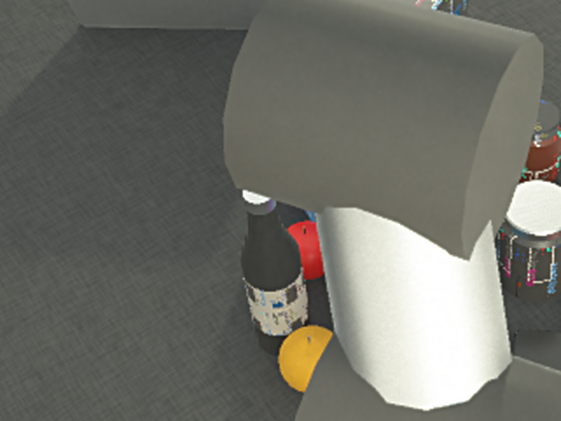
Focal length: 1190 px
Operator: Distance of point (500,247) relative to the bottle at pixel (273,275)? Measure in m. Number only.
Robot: 0.25
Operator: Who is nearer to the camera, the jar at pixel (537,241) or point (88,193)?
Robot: jar at pixel (537,241)
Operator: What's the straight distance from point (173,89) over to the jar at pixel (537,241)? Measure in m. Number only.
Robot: 0.57
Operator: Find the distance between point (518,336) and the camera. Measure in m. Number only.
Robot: 1.24
